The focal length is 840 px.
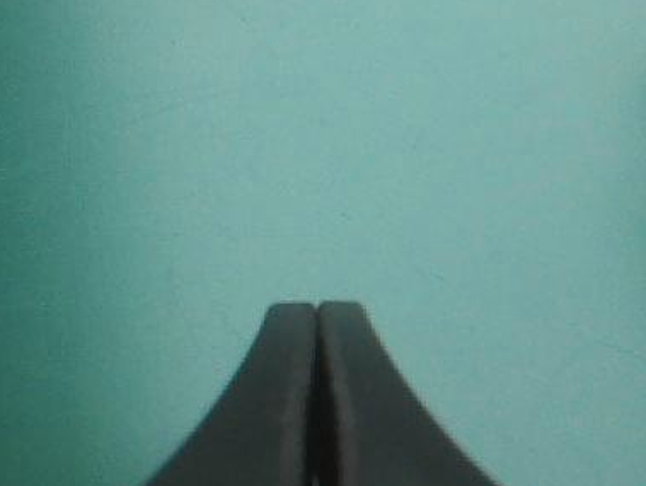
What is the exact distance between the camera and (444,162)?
0.381m

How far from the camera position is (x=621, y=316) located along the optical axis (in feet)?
1.223

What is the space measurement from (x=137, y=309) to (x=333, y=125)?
0.387 ft

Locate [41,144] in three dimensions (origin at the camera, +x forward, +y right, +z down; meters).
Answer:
(0.349, -0.117, -0.041)

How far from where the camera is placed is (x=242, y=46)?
1.253 ft

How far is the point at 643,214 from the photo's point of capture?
39.1cm

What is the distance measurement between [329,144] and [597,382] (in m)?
0.150

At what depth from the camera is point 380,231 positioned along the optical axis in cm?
36.5

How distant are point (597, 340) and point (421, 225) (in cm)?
8.7

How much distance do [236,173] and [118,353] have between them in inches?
3.49

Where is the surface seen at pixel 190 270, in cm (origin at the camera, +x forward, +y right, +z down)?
(34.4, -5.4, 1.1)

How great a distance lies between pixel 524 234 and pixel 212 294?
0.459 feet

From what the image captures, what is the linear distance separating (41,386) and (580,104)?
271 millimetres

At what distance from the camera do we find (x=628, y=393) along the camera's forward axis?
1.188ft

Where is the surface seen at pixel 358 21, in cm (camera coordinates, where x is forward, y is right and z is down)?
(39.8, 1.7, -10.7)

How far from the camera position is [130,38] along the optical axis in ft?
1.222

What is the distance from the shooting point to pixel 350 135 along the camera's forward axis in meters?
0.377

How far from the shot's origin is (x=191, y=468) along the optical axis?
3.12 inches
